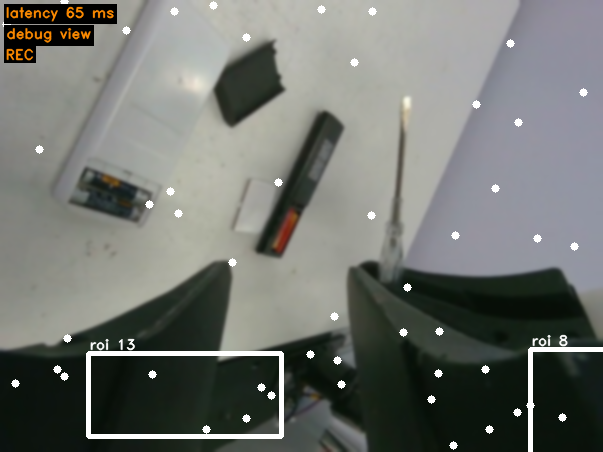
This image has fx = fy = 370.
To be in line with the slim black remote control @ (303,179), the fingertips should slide 0.6 centimetres to the right.
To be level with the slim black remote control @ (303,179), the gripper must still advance 18.0 centimetres.
